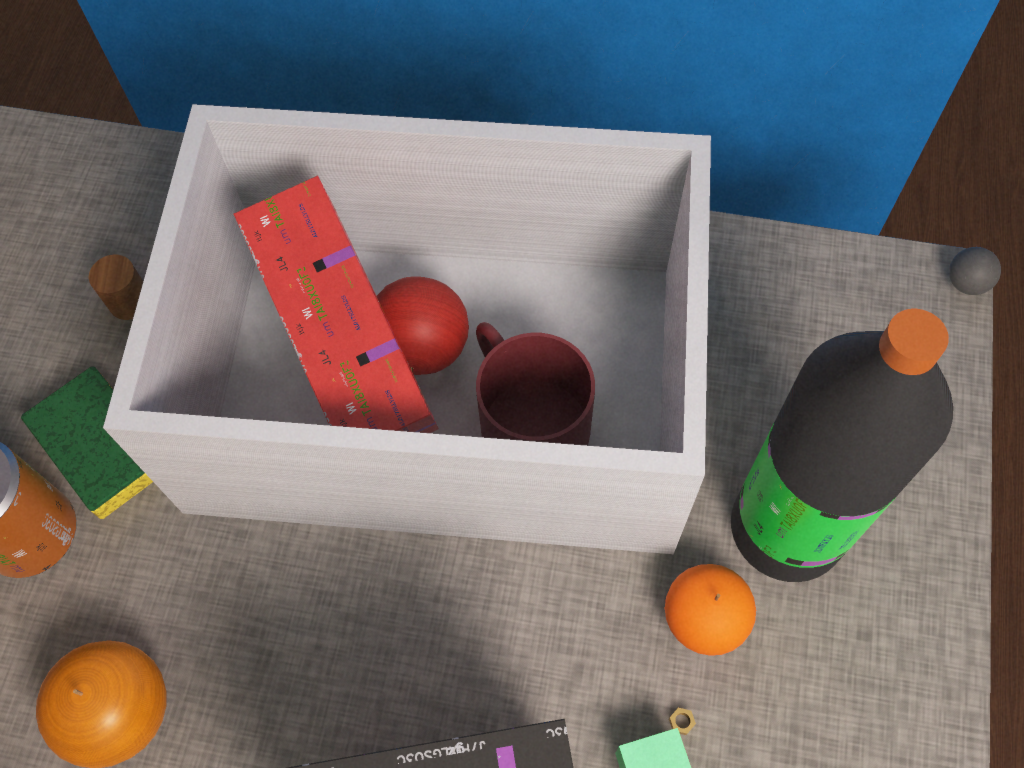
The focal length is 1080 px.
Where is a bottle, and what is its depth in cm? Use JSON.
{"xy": [844, 446], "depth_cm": 59.3}
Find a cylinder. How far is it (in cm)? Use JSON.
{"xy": [117, 285], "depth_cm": 87.7}
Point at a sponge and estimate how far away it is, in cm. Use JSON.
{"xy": [86, 443], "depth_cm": 83.8}
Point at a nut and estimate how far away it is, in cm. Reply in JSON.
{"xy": [687, 715], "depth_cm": 76.0}
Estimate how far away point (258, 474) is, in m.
0.739
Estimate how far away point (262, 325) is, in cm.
90.6
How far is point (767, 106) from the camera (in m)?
1.268
